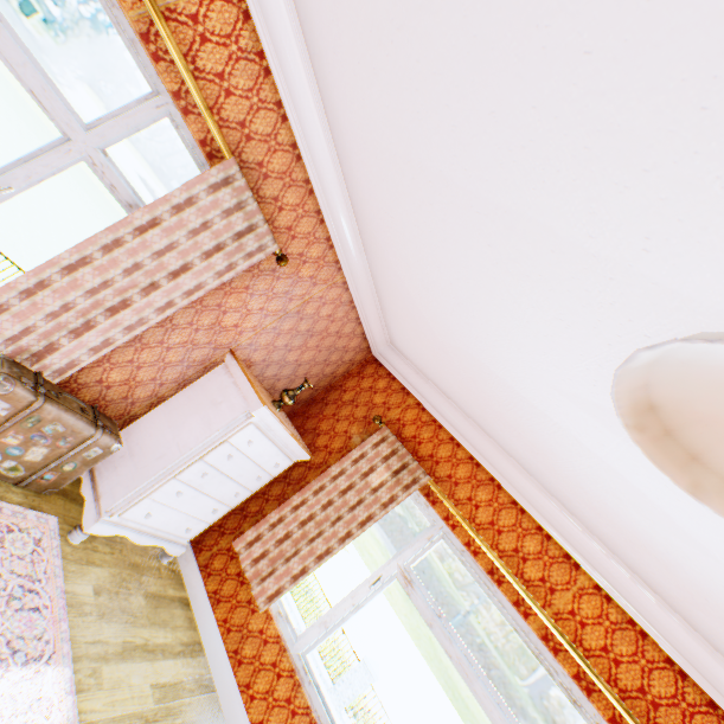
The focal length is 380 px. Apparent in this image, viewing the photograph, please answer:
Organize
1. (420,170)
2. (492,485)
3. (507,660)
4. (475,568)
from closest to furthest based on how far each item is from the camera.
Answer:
1. (420,170)
2. (475,568)
3. (492,485)
4. (507,660)

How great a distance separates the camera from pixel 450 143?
1792 millimetres

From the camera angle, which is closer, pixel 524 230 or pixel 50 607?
pixel 524 230

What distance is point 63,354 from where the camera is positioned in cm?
256

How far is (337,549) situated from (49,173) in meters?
3.42

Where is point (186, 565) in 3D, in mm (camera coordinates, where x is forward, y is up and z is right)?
(3771, -2034, -1750)

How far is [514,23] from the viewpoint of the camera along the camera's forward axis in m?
1.23

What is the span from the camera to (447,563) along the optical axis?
65.4m

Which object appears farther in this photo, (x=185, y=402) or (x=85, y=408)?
(x=185, y=402)

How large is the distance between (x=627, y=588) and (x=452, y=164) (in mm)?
3239

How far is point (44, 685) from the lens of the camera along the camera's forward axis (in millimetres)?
1949

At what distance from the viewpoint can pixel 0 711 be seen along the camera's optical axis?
1.72m

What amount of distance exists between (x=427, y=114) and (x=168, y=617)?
4073mm

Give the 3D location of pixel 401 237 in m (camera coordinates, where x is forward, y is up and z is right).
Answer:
(2.77, 0.91, 0.29)

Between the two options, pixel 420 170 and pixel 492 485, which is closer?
pixel 420 170

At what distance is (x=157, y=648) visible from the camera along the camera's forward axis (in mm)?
2835

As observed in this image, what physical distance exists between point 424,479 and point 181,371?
2.43m

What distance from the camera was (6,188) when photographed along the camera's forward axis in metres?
2.05

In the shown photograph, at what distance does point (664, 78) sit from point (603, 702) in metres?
3.55

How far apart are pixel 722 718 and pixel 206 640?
3794 mm

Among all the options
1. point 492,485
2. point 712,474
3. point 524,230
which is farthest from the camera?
point 492,485

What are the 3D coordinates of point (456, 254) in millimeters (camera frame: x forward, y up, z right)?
(2301, 653, 574)

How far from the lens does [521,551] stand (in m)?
3.19
